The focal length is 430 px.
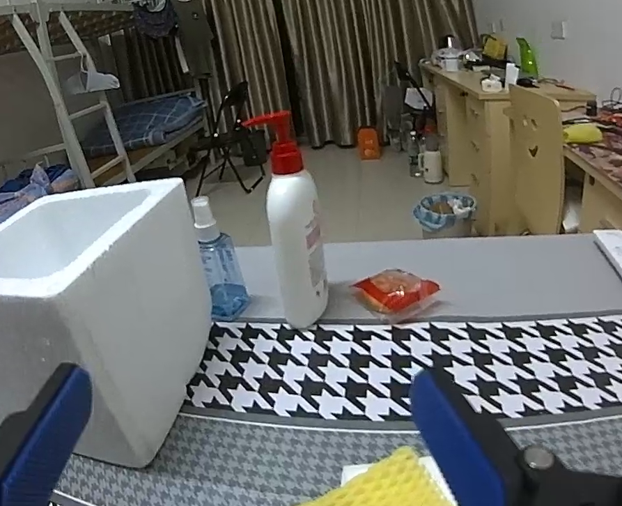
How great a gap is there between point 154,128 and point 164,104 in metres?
0.480

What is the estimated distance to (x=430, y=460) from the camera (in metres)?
0.244

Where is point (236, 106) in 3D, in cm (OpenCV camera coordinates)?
(-52.2, -106.7, 294.6)

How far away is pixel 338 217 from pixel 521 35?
1.661 m

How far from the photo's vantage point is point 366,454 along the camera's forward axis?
0.890 ft

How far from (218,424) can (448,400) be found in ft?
0.837

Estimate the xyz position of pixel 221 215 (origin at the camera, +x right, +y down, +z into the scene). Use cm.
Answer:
(-57.3, -23.9, 269.2)

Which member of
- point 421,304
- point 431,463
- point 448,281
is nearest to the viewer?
point 431,463

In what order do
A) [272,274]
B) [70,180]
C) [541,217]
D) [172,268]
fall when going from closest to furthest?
[172,268]
[272,274]
[541,217]
[70,180]

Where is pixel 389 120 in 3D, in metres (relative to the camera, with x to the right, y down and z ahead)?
(0.658, -1.069, 3.352)

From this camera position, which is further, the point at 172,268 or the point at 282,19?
the point at 282,19

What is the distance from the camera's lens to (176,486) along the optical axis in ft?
0.840

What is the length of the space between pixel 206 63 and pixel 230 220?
5.678 ft

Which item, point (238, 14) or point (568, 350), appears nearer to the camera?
point (568, 350)

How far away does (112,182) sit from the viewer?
2.102 metres

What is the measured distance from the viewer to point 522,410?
281 mm

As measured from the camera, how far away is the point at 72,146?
1646mm

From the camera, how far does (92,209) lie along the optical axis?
34.9 cm

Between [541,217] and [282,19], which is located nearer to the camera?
[541,217]

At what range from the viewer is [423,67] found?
3.008 metres

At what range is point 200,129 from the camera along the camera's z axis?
3.695 metres

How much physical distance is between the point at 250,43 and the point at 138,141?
1.401m

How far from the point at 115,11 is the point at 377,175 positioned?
6.989 ft
